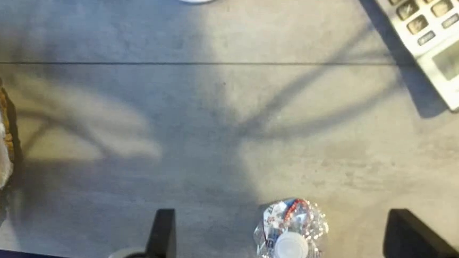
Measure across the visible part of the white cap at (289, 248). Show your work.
Real span ≈ 2.9 cm
Edge pixels: (275, 247), (307, 250)
Span in the image = √((307 - 275)² + (250 - 247)²) = 32 px
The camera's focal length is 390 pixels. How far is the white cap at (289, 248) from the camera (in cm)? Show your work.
Distance = focal length · real span / span in the image = 390 · 2.9 / 32 = 35.3 cm
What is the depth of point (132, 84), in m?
0.39
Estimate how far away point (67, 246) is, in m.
0.47
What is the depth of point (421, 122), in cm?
33.9
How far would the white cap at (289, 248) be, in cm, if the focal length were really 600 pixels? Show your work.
Distance = focal length · real span / span in the image = 600 · 2.9 / 32 = 54.4 cm
